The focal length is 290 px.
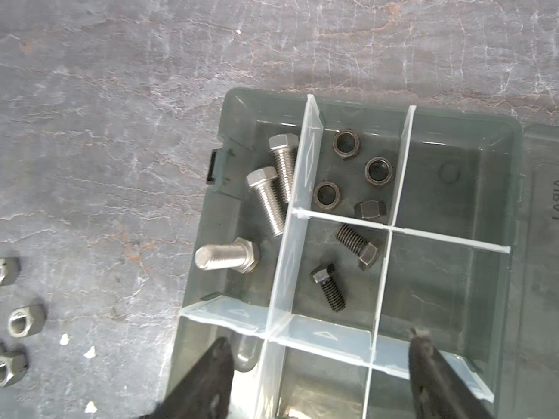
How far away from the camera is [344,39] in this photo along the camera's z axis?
23.8 centimetres

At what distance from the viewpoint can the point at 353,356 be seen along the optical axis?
0.167m

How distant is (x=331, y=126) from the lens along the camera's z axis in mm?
222

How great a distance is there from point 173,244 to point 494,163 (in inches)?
10.18

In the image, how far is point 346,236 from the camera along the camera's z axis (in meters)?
0.209

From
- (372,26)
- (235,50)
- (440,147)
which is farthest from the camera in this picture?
(235,50)

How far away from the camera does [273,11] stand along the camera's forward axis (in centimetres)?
26.0

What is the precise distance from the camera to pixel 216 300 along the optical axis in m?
0.229

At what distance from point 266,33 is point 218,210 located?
0.159 m

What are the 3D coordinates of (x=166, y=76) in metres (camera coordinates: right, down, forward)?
(-0.106, -0.120, 0.286)

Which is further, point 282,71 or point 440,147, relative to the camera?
point 282,71

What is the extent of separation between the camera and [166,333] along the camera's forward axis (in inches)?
10.37

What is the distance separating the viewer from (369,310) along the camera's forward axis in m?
0.213

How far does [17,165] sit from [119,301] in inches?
7.01

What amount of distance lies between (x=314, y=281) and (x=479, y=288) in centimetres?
11.2

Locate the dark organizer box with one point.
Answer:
(496,209)

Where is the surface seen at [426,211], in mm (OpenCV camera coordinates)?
(110, 2, 206)

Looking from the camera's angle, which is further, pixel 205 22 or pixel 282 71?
pixel 205 22
